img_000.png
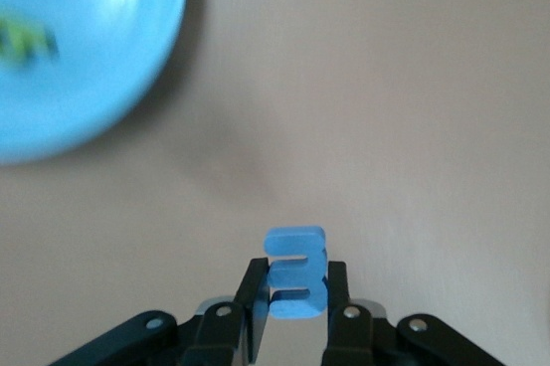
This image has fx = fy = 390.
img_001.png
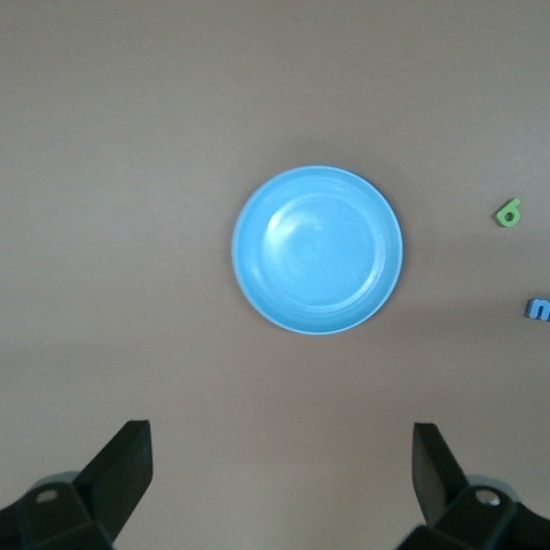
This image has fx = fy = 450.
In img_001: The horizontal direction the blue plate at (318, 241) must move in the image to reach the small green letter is right.
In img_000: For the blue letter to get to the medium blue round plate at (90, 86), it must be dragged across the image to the left.
